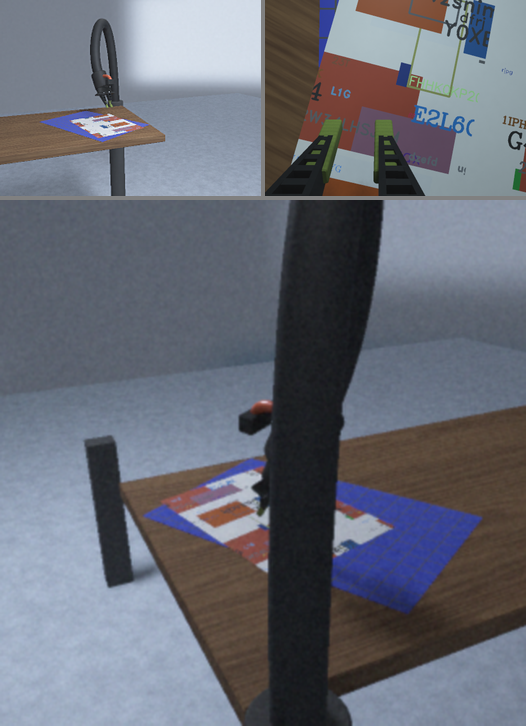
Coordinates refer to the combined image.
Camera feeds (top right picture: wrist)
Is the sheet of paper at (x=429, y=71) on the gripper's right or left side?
Right, as far as I can tell.
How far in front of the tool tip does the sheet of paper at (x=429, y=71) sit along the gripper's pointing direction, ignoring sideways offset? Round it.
About 7cm.
